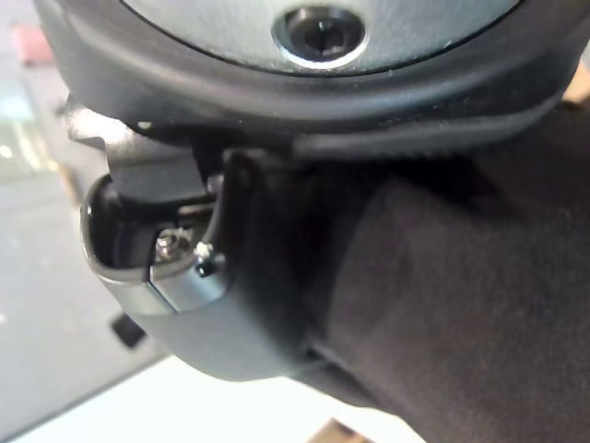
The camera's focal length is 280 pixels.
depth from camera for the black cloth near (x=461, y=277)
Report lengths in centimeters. About 7 centimeters from the camera.
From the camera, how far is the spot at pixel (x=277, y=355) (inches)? 3 inches or so.
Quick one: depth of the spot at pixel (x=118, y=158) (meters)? The camera is 0.06 meters from the spot at pixel (x=118, y=158).
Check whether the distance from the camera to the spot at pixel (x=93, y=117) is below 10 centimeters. Yes
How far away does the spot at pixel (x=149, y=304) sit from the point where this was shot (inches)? Maybe 3 inches.
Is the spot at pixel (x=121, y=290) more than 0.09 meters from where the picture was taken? No
